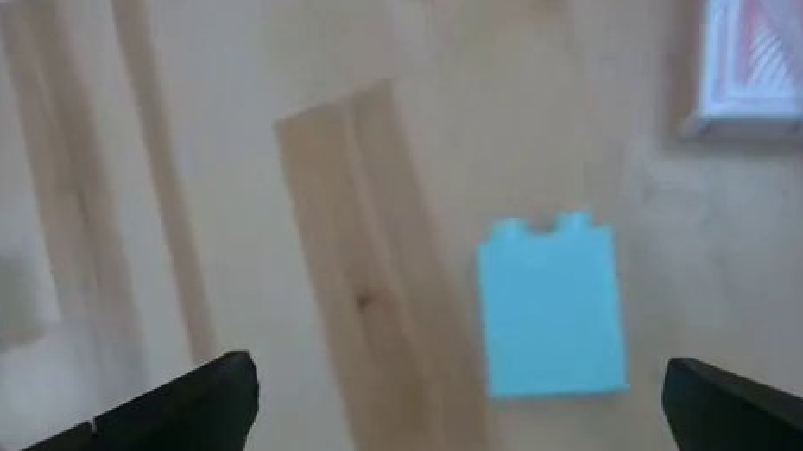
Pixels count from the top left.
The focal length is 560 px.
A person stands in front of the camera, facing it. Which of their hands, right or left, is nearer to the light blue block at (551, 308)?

left

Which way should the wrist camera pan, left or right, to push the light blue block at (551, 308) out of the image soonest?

left

